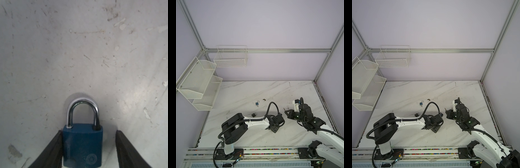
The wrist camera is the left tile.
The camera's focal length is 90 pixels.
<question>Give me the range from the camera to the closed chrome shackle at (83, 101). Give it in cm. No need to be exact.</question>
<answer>Estimated at 9 cm.</answer>
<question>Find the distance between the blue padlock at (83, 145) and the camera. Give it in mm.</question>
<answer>84 mm or so.</answer>
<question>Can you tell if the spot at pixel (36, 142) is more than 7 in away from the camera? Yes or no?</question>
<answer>No.</answer>
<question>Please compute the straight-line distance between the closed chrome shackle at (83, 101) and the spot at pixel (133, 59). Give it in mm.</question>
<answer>I get 61 mm.</answer>
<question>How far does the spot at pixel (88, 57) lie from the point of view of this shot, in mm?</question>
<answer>Roughly 90 mm from the viewpoint.</answer>
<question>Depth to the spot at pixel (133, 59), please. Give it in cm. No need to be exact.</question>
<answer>The spot at pixel (133, 59) sits about 8 cm away.</answer>
